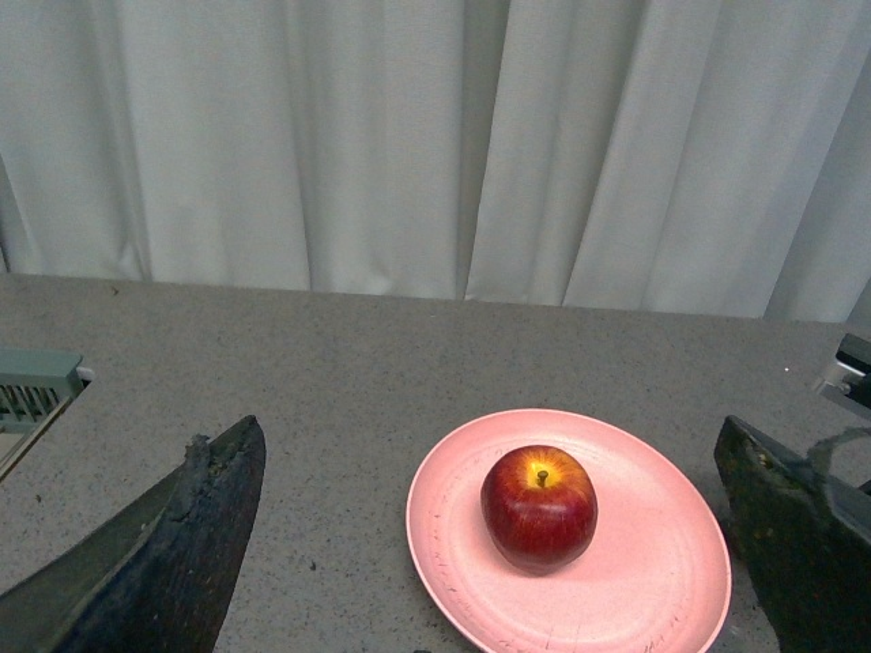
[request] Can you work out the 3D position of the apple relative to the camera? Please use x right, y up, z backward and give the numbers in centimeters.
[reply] [6.6, -11.0, -34.2]
